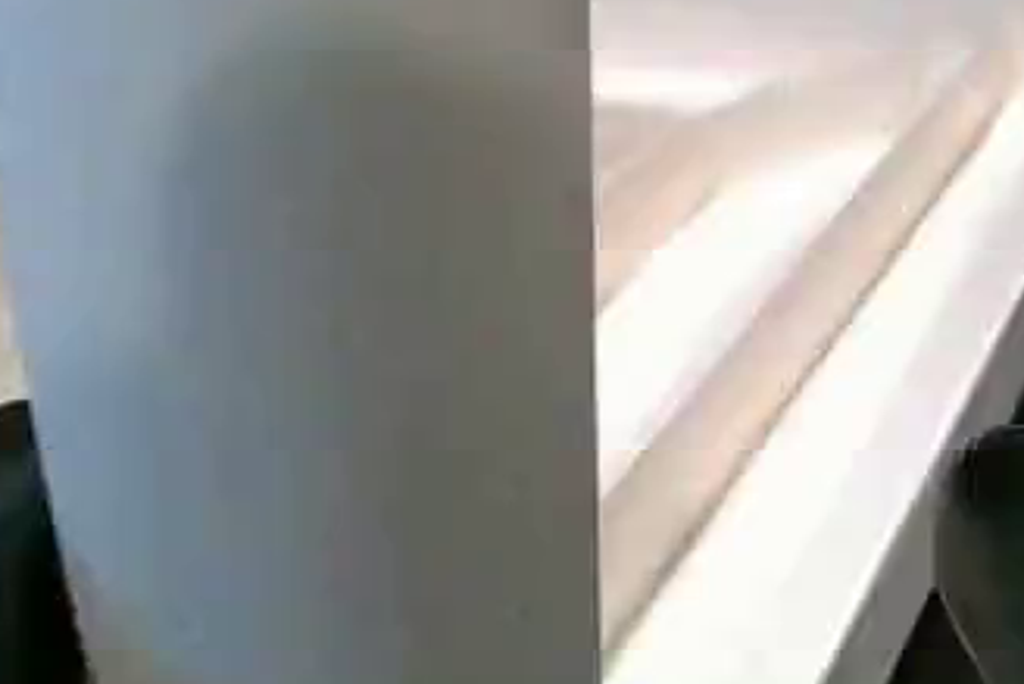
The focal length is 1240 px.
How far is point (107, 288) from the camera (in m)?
0.07
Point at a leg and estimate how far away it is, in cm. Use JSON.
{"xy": [301, 320], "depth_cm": 6.9}
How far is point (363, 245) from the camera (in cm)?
6.8
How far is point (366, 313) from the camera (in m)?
0.07
